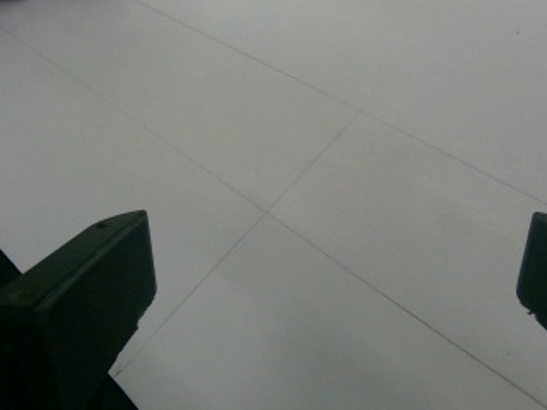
<question>Calculate the distance from the spot at <424, 214> to the spot at <421, 43>. (Unit: cm)</question>
<answer>Roughly 14.1 cm</answer>
<question>the camera and the spot at <474, 41> more than 20 cm apart? (Y/N)</question>
<answer>Y</answer>
<question>How much distance separates the camera from the spot at <272, 96> (cm)?</question>
<answer>Roughly 25.5 cm</answer>
